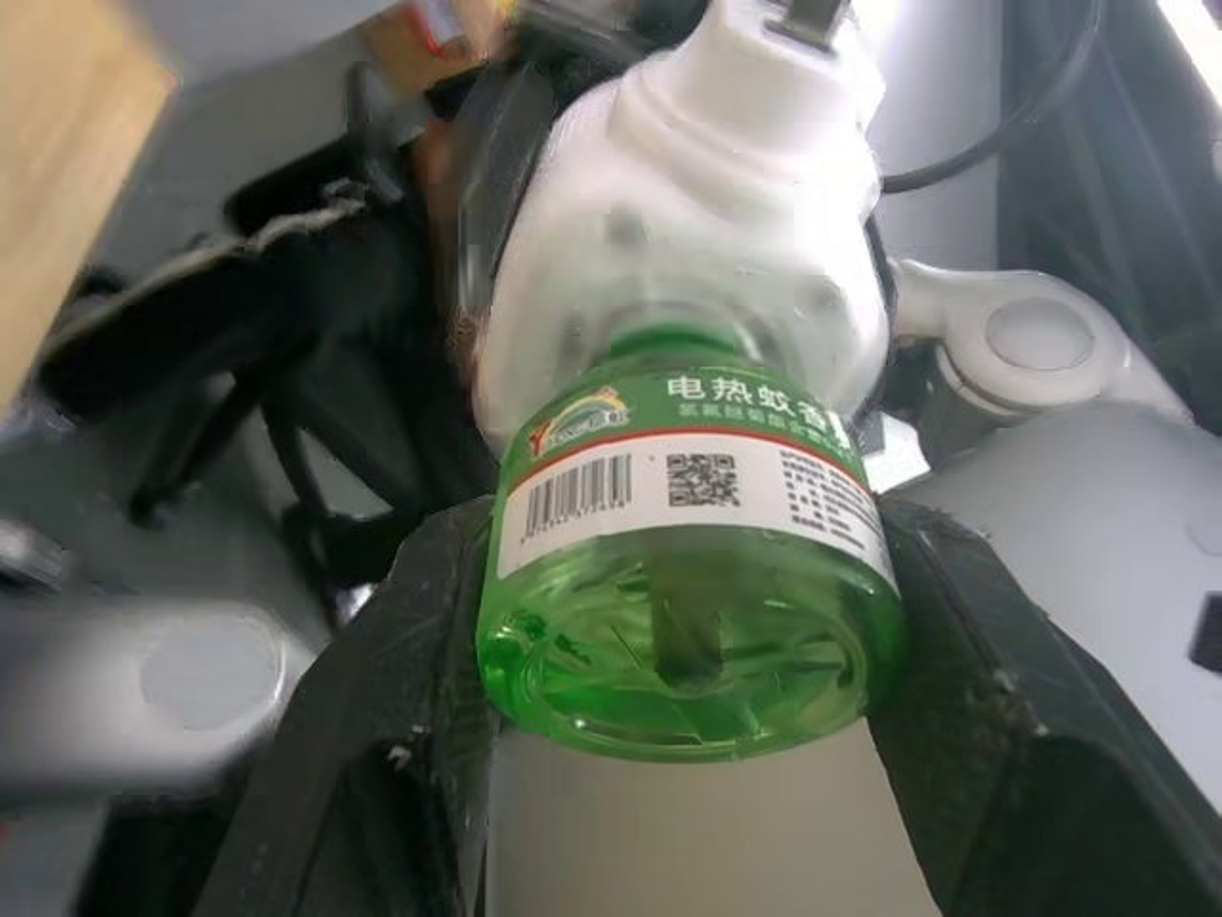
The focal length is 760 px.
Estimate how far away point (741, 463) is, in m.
0.065
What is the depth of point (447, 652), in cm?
6.4
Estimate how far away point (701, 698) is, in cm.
7.8
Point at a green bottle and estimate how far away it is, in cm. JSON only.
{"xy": [621, 648], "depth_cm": 7.0}
